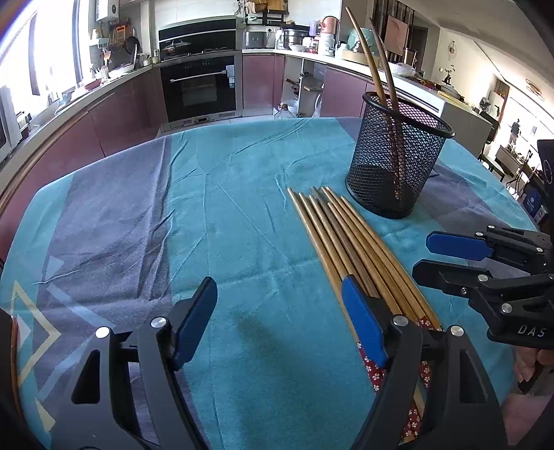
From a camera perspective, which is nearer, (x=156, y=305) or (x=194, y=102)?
(x=156, y=305)

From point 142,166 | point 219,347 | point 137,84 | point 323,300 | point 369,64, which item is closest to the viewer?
point 219,347

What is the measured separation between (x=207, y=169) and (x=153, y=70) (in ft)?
7.029

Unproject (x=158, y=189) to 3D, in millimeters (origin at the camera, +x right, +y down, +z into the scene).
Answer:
(-123, -35, 191)

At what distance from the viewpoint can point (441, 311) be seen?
0.119m

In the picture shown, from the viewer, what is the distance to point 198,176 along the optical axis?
206mm

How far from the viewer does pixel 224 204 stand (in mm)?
183

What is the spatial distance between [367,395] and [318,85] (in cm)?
168.9

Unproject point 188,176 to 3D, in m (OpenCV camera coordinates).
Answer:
(-0.095, -0.049, 0.206)

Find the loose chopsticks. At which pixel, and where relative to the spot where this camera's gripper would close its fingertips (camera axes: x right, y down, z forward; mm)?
(350, 242), offset (56, -20, 29)

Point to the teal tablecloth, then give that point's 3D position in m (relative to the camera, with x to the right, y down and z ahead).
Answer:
[225, 207], at (-0.046, -0.014, 0.180)

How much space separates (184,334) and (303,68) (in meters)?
1.772

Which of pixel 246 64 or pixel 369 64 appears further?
pixel 246 64

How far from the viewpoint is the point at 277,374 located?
9.7 cm

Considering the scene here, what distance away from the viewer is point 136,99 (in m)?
1.127

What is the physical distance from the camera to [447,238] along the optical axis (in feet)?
0.419

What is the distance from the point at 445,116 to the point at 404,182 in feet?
2.085

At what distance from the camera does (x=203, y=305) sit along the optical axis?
9.3cm

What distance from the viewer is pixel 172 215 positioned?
0.170 meters
